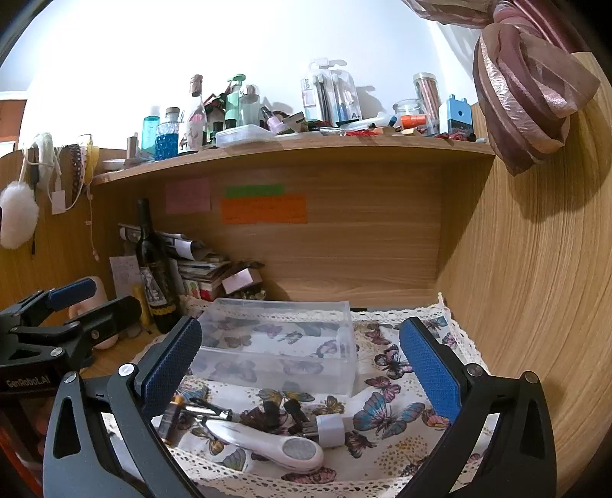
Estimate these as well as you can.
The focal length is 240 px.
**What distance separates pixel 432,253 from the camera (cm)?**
About 49.2 cm from the camera.

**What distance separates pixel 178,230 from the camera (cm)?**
About 57.9 cm from the camera.

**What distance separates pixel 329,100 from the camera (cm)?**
About 40.8 cm from the camera.

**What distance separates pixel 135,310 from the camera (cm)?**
About 11.2 cm from the camera.

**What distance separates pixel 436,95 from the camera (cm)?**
About 33.8 cm from the camera.

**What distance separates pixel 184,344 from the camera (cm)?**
About 8.8 cm from the camera.

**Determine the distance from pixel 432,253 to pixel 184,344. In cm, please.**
Close to 54.3 cm.

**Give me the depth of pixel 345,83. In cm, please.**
39.6 cm or so.

